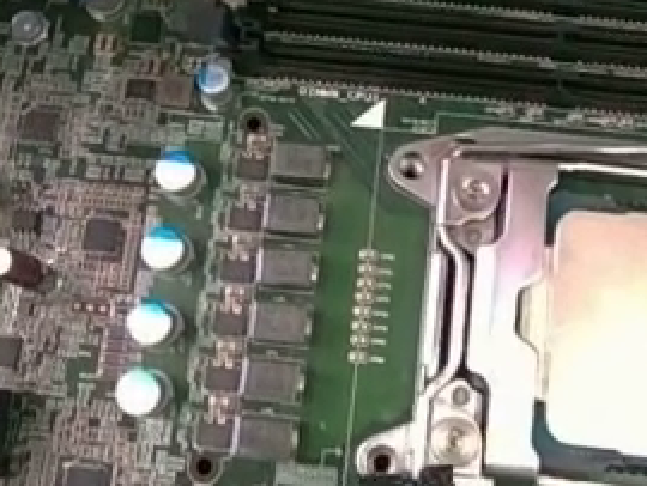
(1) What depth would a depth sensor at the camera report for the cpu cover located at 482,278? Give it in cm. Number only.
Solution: 17.7
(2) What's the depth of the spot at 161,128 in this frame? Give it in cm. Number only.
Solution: 19.1
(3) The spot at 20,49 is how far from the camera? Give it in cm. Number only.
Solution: 19.5
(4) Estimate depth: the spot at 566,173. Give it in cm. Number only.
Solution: 18.2
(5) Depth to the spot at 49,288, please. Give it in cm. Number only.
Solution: 18.6
